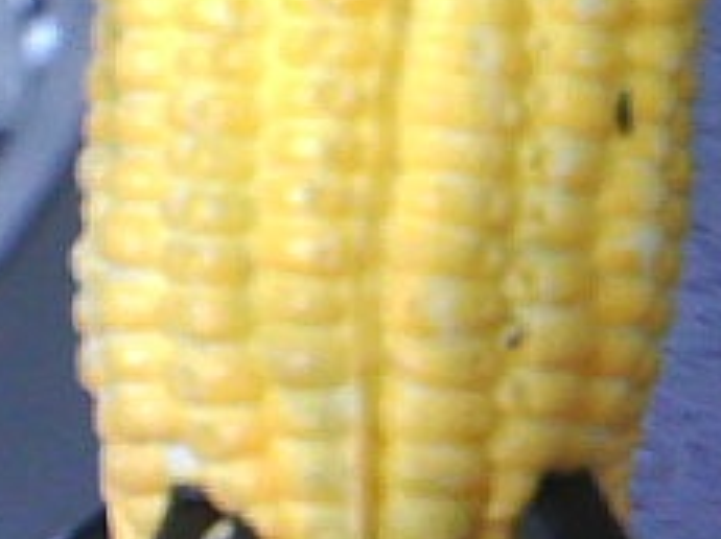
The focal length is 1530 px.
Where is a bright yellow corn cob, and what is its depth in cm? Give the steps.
Position in the image: (387, 167)
Endpoints: (81, 174), (685, 209)
Size in the image = √((685 − 81)² + (209 − 174)²) = 605 px
Actual size ≈ 4.6 cm
Distance = focal length × actual size ÷ size in the image = 1530 × 4.6 ÷ 605 = 11.6 cm
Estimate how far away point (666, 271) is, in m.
0.116
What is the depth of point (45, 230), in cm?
24.1
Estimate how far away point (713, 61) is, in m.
0.373
